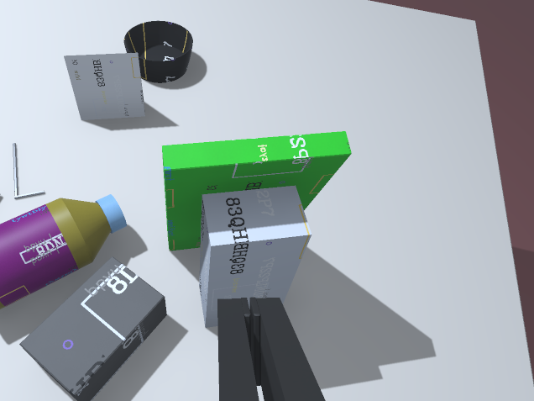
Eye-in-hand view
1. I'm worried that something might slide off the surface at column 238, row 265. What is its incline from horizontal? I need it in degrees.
90 degrees
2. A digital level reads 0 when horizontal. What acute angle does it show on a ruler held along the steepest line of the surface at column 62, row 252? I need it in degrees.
56 degrees
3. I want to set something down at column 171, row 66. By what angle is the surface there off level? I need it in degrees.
81 degrees
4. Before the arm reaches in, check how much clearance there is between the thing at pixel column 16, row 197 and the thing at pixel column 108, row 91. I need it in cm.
6.9 cm
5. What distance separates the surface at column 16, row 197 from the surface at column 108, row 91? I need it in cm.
13.6 cm
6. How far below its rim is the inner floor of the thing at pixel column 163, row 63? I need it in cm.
2.9 cm
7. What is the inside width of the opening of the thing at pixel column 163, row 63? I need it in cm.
7.6 cm
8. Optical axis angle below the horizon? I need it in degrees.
53 degrees
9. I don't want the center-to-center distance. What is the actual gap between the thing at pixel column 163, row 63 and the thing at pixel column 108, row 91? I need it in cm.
3.3 cm
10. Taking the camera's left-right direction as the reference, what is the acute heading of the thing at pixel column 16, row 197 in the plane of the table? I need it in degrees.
69 degrees
